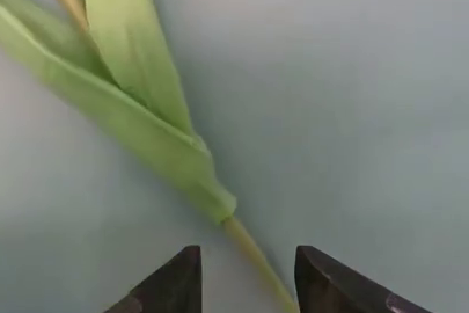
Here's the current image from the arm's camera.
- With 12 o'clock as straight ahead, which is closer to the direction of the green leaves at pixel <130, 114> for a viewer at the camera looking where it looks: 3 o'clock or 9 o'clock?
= 9 o'clock
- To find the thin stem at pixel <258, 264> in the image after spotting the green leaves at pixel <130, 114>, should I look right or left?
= right
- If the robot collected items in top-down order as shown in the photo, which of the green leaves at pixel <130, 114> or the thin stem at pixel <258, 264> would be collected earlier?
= the green leaves
